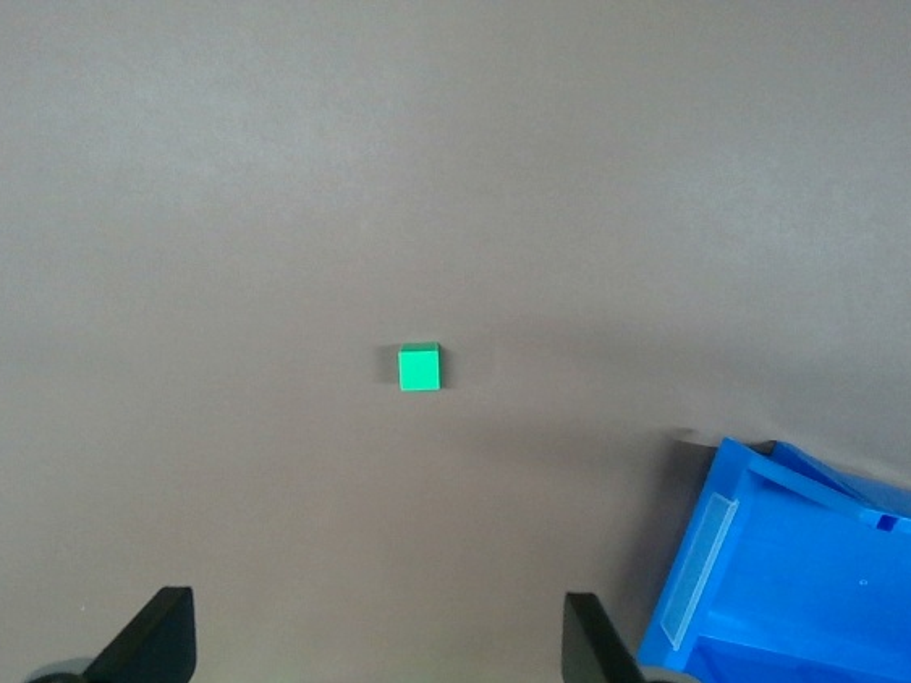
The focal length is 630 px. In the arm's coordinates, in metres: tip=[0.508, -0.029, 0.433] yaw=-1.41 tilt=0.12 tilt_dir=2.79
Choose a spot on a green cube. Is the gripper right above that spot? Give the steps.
Green cube: pixel (419, 356)
Going straight down, the gripper lands at: (434, 378)
Gap right in the image: about -0.012 m
Gap up in the image: about 0.019 m
Image right, in the arm's axes = (cos(yaw), sin(yaw)) = (cos(-1.41), sin(-1.41)) = (0.160, -0.987)
Image up, in the arm's axes = (-sin(yaw), cos(yaw)) = (0.987, 0.160)
Move = gap right * image right + gap up * image up = -0.012 * (0.160, -0.987) + 0.019 * (0.987, 0.160) = (0.017, 0.015) m
New position = tip + move = (0.508, -0.029) + (0.017, 0.015) = (0.525, -0.014) m
Length of the move = sqrt(0.017^2 + 0.015^2) = 0.023 m
Lined up (within 0.02 m)? 0.023 >= 0.02, so no
